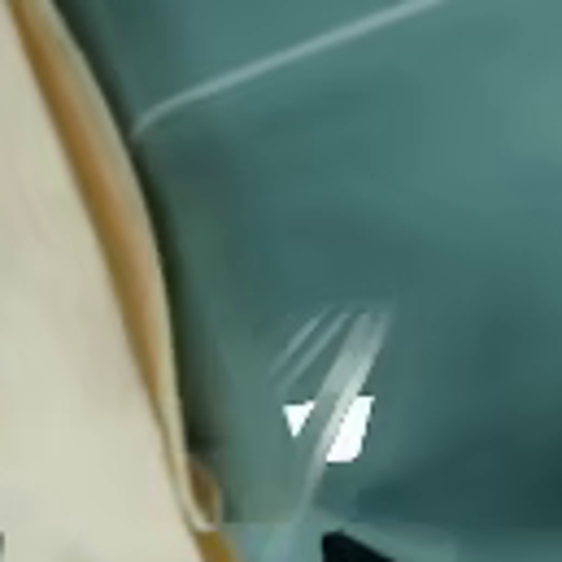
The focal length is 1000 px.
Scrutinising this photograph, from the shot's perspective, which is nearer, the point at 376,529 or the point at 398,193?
the point at 398,193

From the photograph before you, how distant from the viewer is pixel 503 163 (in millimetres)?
118

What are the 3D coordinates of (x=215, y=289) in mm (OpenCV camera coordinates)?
(-10, 1, 152)

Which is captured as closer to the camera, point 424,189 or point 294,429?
point 424,189

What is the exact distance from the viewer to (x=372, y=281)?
136 millimetres

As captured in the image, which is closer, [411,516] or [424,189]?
[424,189]

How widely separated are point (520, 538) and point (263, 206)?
61mm

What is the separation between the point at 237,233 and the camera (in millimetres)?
144

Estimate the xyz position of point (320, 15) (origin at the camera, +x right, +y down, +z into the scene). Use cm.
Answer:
(0.4, -3.1, 12.0)

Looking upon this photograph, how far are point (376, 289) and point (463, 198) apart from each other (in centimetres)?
2.0

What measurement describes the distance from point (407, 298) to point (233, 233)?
0.027 meters

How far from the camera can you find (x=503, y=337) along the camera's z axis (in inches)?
5.18

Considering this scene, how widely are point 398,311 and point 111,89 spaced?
50 millimetres

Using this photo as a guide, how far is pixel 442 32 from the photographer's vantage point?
0.376 feet

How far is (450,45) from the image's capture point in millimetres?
115

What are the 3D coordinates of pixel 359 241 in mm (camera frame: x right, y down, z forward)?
(10, -5, 134)

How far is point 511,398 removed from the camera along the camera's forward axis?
136 millimetres

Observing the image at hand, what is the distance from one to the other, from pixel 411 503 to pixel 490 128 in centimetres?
6.5

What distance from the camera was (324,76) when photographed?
0.124 metres

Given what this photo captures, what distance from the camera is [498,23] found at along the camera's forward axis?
11.1 centimetres
